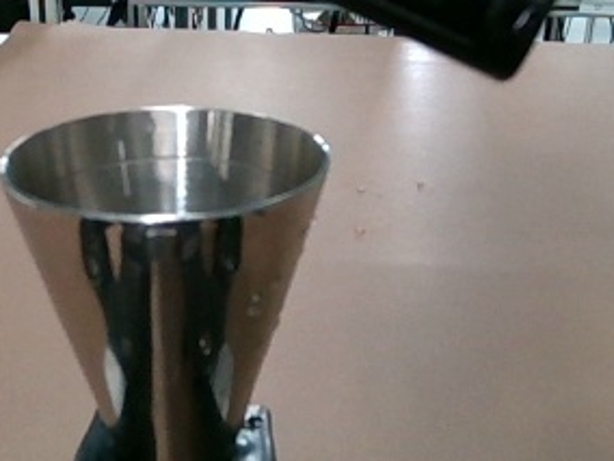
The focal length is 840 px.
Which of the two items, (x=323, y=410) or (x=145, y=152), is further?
(x=323, y=410)

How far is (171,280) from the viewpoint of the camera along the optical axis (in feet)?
0.354

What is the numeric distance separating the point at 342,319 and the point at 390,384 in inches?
2.62

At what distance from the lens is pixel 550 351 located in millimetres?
481

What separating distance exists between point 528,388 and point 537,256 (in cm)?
16.3

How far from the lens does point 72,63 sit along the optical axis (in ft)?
3.439

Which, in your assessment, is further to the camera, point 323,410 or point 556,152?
point 556,152

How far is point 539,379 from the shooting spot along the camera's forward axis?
0.456 m

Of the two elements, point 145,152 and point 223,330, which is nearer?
point 223,330

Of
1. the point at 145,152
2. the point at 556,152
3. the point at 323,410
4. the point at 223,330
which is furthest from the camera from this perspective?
the point at 556,152

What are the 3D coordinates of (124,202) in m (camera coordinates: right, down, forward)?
(-0.031, -0.005, 0.138)

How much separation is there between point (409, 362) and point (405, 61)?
2.343 ft

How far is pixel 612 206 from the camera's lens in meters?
0.682

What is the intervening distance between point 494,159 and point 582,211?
124mm

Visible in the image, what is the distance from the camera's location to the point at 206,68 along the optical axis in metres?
1.049

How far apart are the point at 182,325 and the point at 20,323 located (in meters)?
0.391

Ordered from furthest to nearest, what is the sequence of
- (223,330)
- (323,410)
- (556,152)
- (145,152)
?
(556,152), (323,410), (145,152), (223,330)

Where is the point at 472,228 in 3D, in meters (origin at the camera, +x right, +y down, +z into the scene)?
(0.119, -0.003, 0.629)

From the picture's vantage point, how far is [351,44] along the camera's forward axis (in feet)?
3.939

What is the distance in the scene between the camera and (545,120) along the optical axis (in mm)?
889

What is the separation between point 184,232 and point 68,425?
0.322m

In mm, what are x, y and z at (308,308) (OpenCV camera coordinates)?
(-1, 46, 511)

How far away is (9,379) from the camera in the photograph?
425 millimetres
